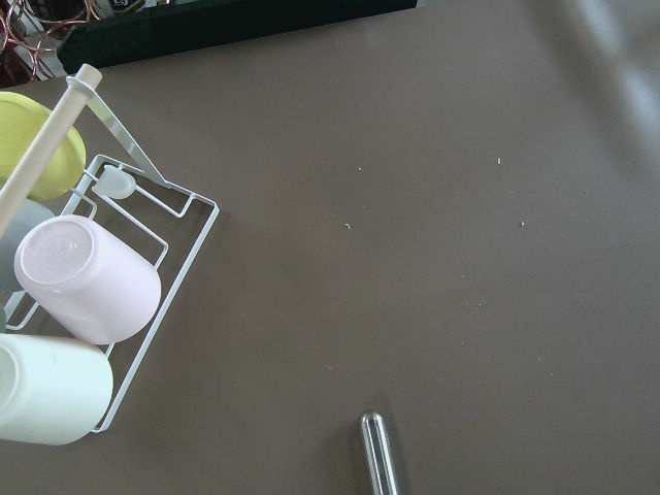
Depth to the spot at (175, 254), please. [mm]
Estimated at 466 mm.
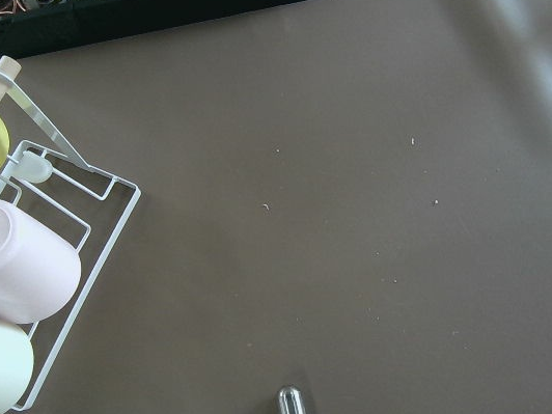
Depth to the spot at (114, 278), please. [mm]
Estimated at 469 mm.
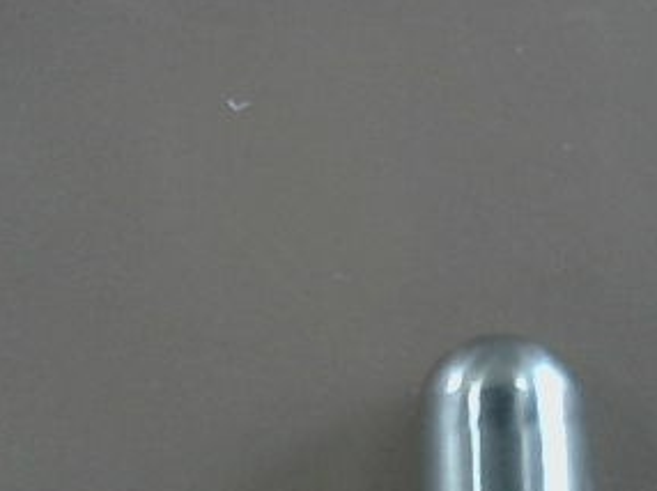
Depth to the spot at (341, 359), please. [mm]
Estimated at 170 mm.
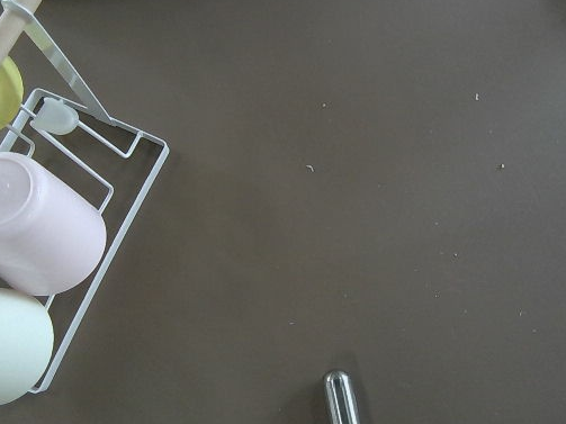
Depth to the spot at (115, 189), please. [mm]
Estimated at 466 mm.
